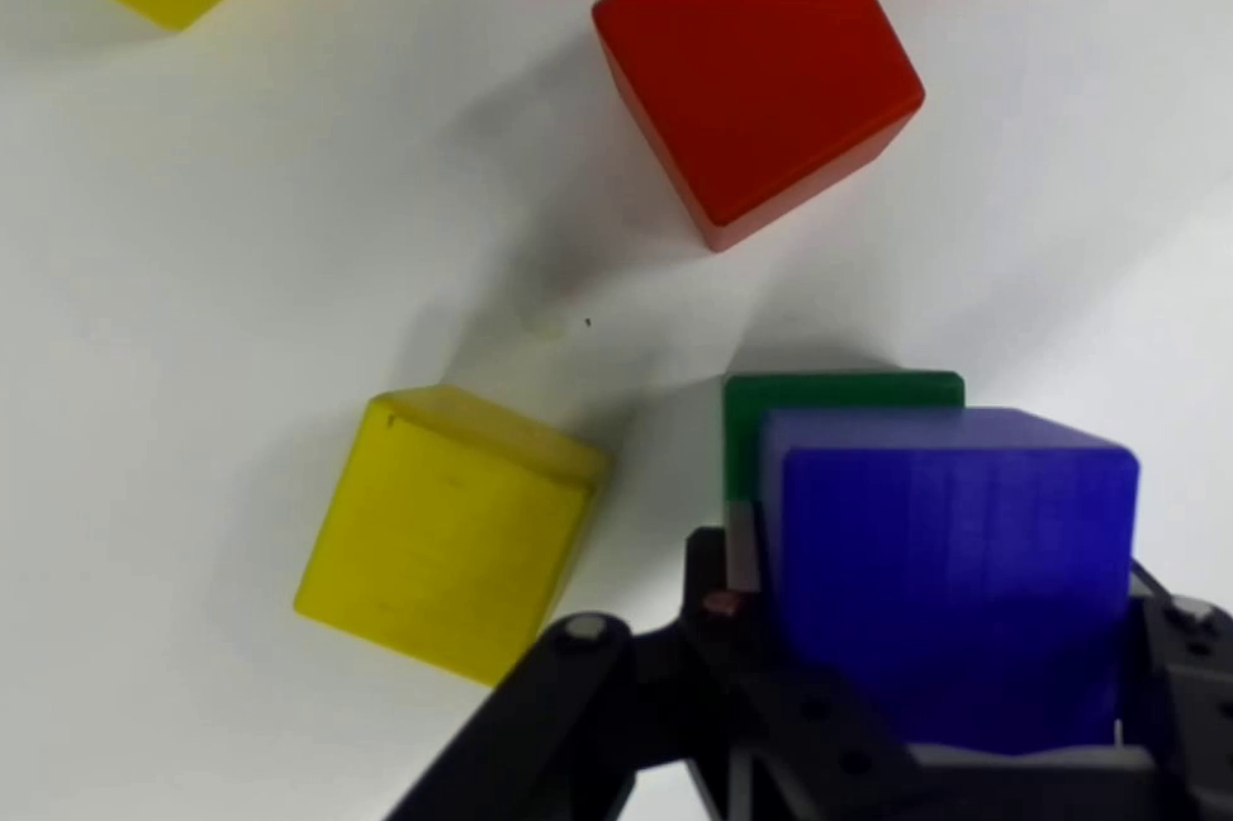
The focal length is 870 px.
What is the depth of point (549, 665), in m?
0.110
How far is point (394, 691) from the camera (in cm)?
23.4
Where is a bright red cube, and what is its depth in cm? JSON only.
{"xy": [769, 86], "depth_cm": 17.0}
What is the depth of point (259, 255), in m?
0.219
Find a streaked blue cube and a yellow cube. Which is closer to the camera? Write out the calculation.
Streaked blue cube: pixel (944, 511), depth ≈ 12.1 cm
Yellow cube: pixel (465, 492), depth ≈ 17.7 cm
Compare the depths: 12.1 < 17.7
Answer: streaked blue cube
